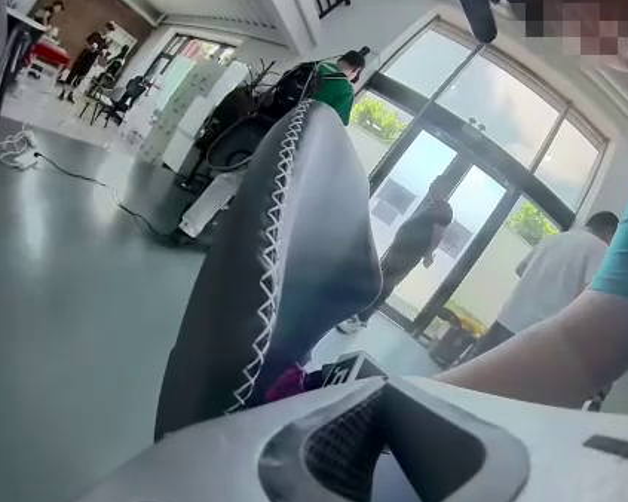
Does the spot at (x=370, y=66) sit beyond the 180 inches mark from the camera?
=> nope
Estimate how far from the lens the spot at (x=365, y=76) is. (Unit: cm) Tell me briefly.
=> From the viewpoint of this photo, the spot at (x=365, y=76) is 269.3 centimeters away.
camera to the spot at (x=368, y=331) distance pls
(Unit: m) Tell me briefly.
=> The distance from the camera to the spot at (x=368, y=331) is 2.069 meters.
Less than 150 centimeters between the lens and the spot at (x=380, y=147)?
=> nope
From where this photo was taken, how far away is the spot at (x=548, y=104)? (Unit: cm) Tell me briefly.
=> Seen from the camera, the spot at (x=548, y=104) lies at a depth of 187.6 centimeters.
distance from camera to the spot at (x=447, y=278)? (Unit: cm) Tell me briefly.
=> The camera sees the spot at (x=447, y=278) at a depth of 243.1 centimeters.
